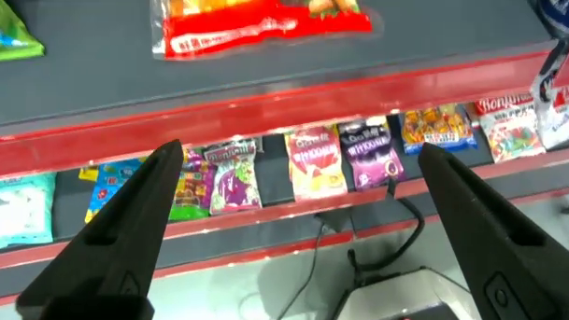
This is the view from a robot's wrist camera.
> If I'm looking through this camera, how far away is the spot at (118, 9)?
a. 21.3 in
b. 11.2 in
b
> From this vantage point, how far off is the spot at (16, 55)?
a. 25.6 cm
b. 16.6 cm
a
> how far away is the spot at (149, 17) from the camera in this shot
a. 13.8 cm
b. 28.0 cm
b
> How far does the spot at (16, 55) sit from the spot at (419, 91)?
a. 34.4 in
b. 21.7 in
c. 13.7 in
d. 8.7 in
c
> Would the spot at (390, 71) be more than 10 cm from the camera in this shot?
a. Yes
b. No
a
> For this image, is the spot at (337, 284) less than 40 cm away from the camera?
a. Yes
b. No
b
